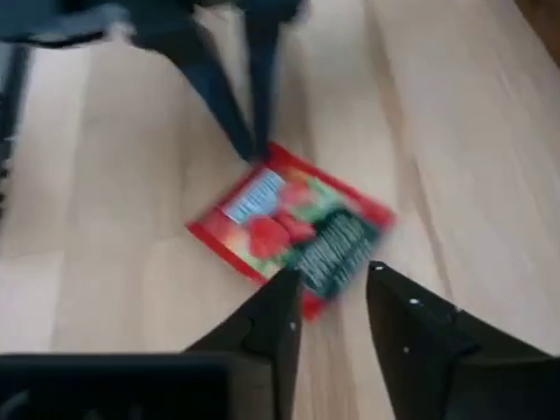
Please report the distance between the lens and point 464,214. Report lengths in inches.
around 6.7 inches
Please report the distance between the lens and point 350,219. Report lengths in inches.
around 6.8 inches
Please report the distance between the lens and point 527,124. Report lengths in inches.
around 7.0 inches
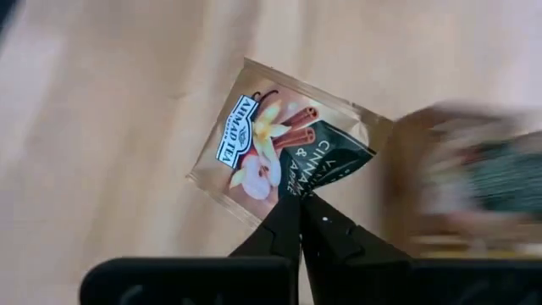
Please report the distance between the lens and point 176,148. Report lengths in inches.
around 7.7 inches
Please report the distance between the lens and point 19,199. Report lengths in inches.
around 6.9 inches
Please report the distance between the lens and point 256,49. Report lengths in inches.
around 8.6 inches
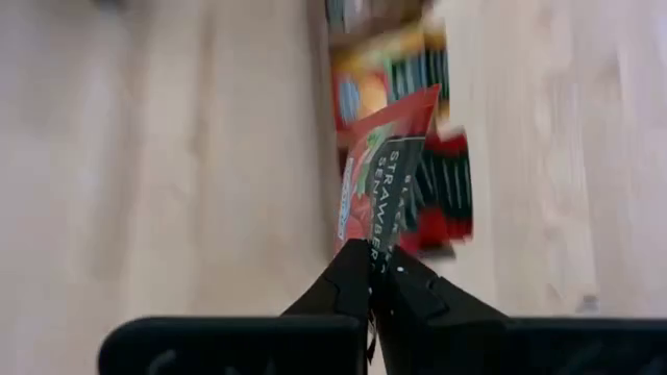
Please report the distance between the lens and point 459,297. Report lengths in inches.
around 2.6 inches
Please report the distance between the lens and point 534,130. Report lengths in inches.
around 12.2 inches
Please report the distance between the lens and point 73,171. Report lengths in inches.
around 9.8 inches
